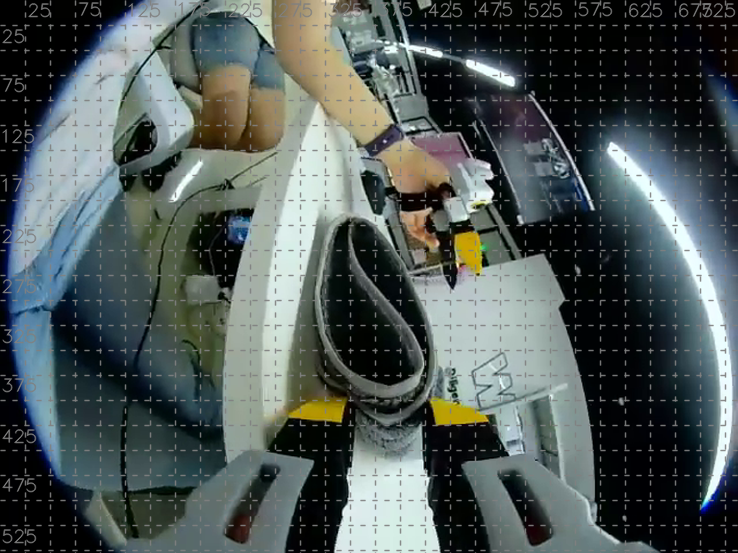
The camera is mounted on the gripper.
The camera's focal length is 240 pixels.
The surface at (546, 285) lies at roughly 2.6 m from the camera.
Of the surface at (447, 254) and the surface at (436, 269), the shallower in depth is the surface at (447, 254).
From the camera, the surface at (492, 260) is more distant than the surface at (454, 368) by 1.0 m.
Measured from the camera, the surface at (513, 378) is 2.4 m away.
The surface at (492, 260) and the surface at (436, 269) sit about 1.3 m from each other.
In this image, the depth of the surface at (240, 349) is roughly 0.1 m.
